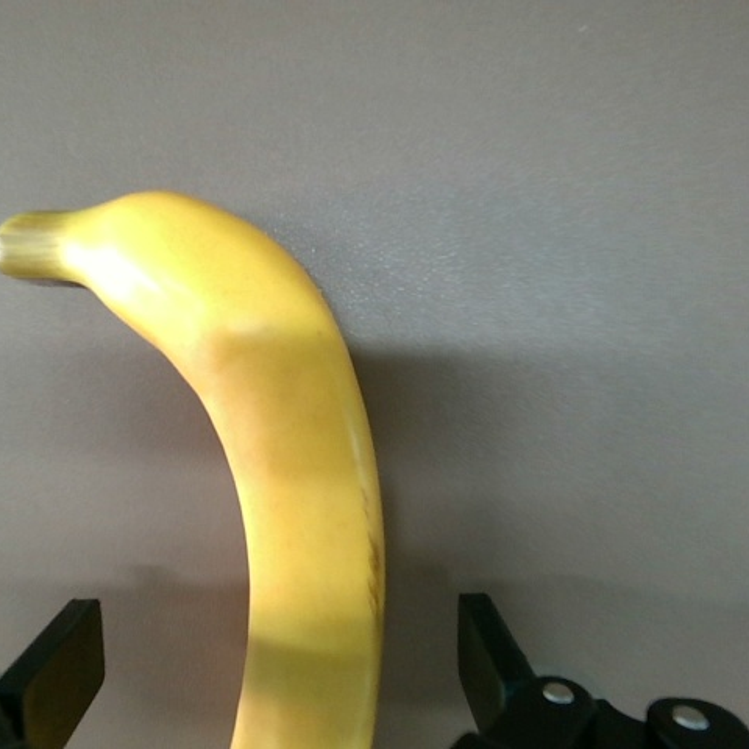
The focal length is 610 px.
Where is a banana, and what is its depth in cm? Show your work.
Pixel: (183, 269)
Endpoints: (119, 200), (374, 718)
Size in the image = sqrt((374 - 119)^2 + (718 - 200)^2) = 577 px
True size: about 13.0 cm
Distance = focal length * true size / size in the image = 610 * 13.0 / 577 = 13.7 cm
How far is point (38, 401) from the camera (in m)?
0.17
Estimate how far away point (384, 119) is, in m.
0.16
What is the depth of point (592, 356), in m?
0.16
